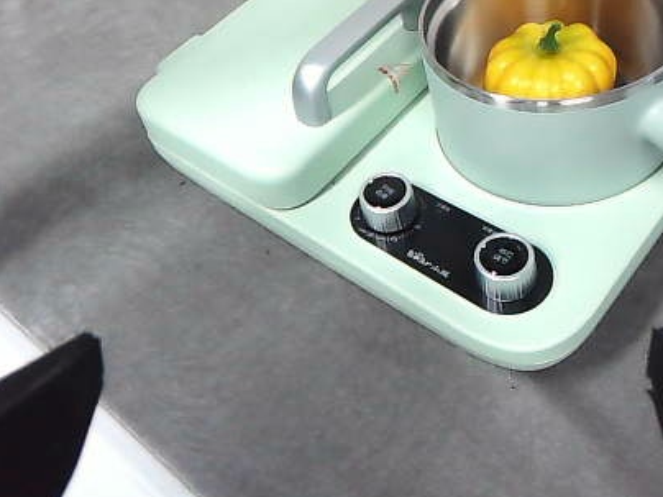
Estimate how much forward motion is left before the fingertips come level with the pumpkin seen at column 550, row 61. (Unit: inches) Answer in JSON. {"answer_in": 13.4}
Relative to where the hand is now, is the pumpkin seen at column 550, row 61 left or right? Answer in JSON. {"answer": "right"}
